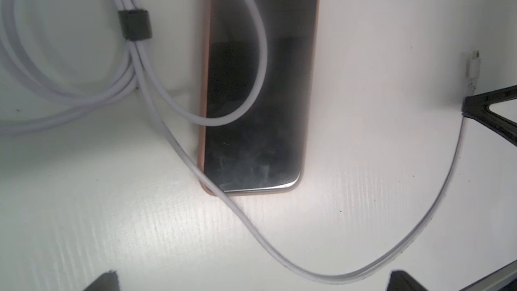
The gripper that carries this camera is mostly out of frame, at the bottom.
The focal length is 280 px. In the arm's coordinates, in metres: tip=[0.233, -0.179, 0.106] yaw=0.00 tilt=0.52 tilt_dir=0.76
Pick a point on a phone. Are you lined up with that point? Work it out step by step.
Phone: at (251, 153)
Going straight down, the gripper lands at: (198, 191)
Gap right in the image ≈ 0.032 m
Gap up in the image ≈ 0.023 m
Image right, in the arm's axes = (cos(yaw), sin(yaw)) = (cos(0.00), sin(0.00)) = (1.000, 0.000)
Image up, in the arm's axes = (-sin(yaw), cos(yaw)) = (0.000, 1.000)
Move = gap right · image right + gap up · image up = 0.032 · (1.000, 0.000) + 0.023 · (0.000, 1.000) = (0.032, 0.023) m
Goal = tip + move = (0.233, -0.179) + (0.032, 0.023) = (0.265, -0.156) m
Distance to move = √(0.032² + 0.023²) = 0.039 m
Lined up (within 0.02 m)? 0.039 ≥ 0.02, so no
